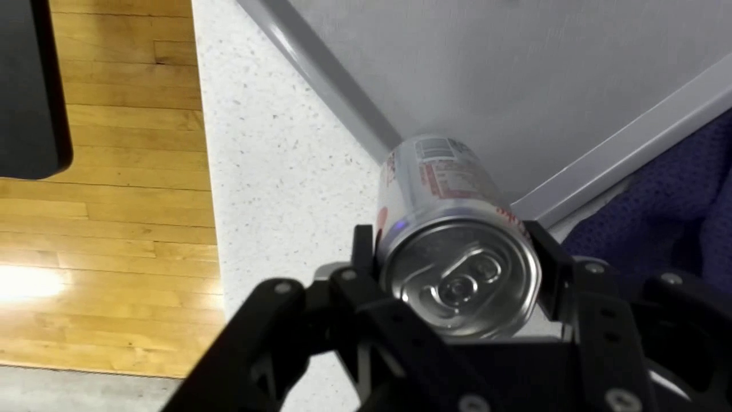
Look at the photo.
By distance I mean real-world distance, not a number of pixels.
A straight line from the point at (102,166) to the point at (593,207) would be 1334 mm long.
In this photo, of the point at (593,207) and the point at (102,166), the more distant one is the point at (102,166).
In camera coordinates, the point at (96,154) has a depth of 1215 mm.
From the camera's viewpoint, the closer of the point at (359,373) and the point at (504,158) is the point at (359,373).
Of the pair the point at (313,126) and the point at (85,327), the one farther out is the point at (85,327).
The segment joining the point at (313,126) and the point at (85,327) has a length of 1616 mm.
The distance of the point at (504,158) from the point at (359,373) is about 197 mm.
